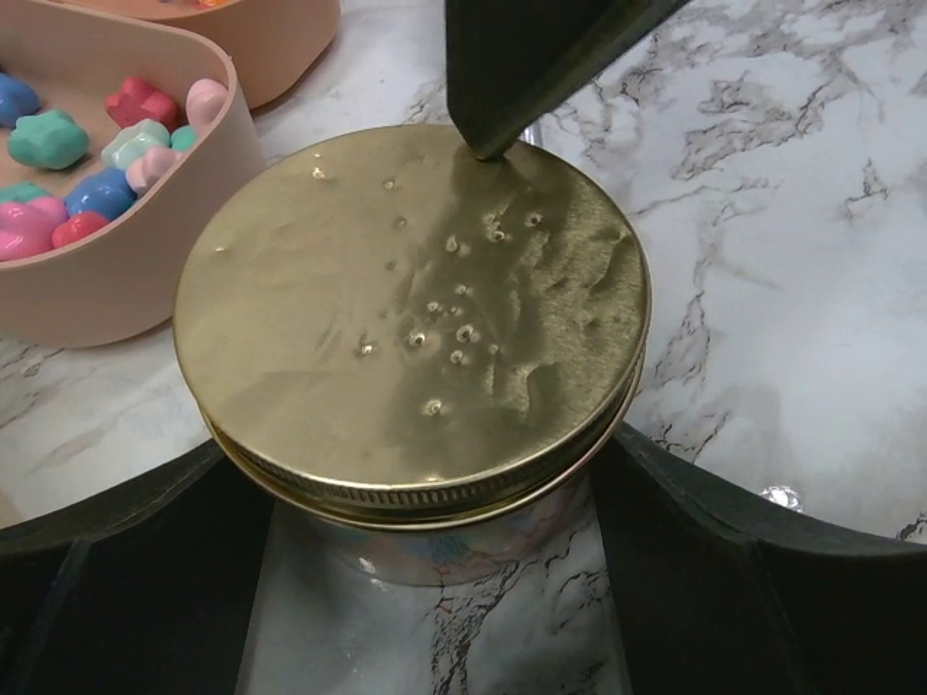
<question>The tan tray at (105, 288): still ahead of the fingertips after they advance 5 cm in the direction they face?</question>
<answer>No.</answer>
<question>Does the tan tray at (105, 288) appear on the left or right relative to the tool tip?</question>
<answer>left</answer>
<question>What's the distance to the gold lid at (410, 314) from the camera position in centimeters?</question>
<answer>9.3</answer>
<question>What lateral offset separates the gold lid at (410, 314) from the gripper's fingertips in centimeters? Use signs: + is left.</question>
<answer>0.3</answer>
